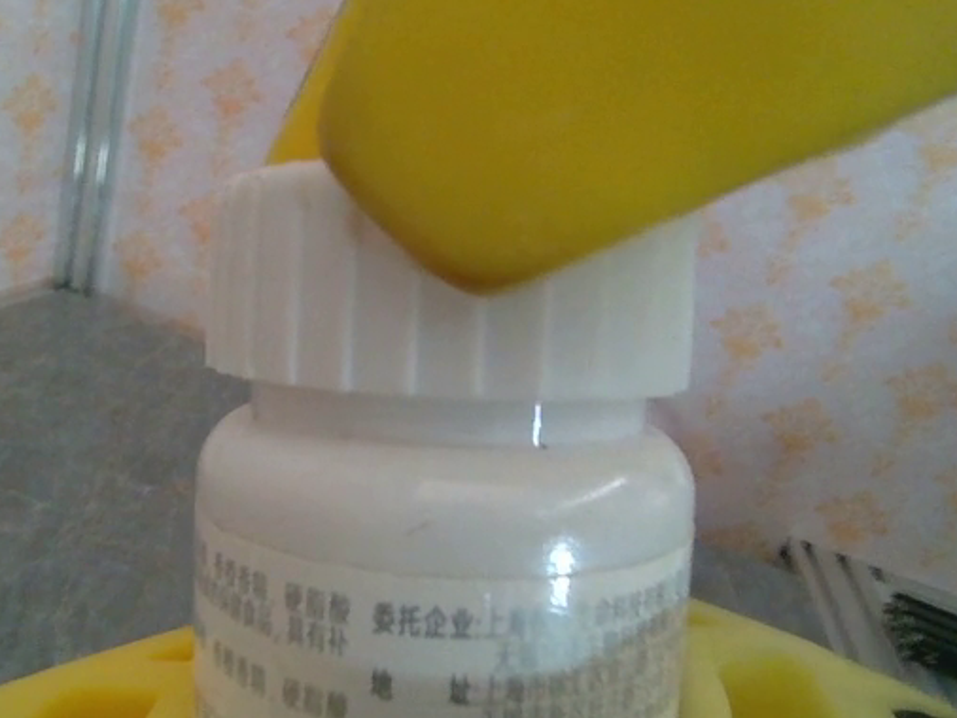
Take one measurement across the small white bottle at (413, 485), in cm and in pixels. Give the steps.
True size ~ 4.0 cm
Opposite edges: (200, 483), (692, 488)
Apparent size = sqrt((692 - 200)**2 + (488 - 483)**2) = 492 px
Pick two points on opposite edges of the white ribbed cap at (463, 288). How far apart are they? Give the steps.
True size ~ 3.9 cm
Opposite edges: (213, 267), (691, 308)
Apparent size = sqrt((691 - 213)**2 + (308 - 267)**2) = 480 px
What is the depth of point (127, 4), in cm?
66.9
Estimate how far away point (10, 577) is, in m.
0.366
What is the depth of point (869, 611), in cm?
56.8
